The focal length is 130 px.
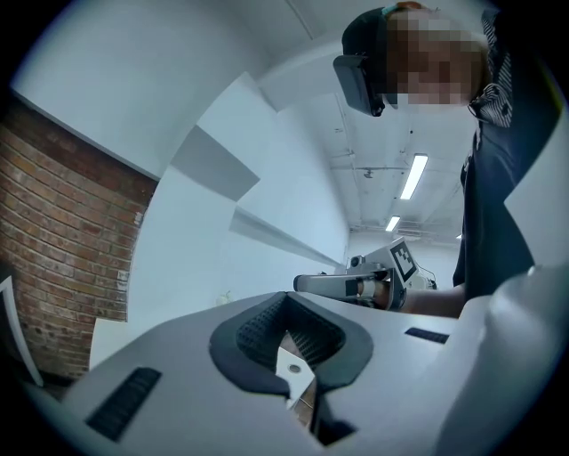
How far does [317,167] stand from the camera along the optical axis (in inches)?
75.24

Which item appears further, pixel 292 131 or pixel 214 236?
pixel 292 131

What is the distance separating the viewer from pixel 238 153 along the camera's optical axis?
1.844 feet

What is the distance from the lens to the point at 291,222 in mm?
1336

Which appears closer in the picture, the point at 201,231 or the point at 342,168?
the point at 201,231

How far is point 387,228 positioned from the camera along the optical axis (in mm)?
4057

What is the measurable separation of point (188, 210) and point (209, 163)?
237mm

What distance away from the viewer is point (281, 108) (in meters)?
0.724

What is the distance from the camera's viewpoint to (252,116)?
0.587 meters

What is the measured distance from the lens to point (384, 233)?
14.473 feet

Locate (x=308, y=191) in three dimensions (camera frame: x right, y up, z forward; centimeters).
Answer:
(28.9, 47.9, 166.0)

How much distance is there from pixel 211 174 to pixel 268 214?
21.19 inches

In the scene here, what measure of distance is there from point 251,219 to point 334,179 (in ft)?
8.023

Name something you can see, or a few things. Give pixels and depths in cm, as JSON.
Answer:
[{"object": "white wall", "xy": [222, 223], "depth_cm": 70.2}]

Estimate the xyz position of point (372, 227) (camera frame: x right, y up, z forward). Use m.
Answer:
(3.095, 0.076, 4.328)

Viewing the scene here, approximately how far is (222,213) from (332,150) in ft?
7.350

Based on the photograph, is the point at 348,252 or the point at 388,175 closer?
the point at 388,175

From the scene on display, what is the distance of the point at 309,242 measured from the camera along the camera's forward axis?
1.767 meters
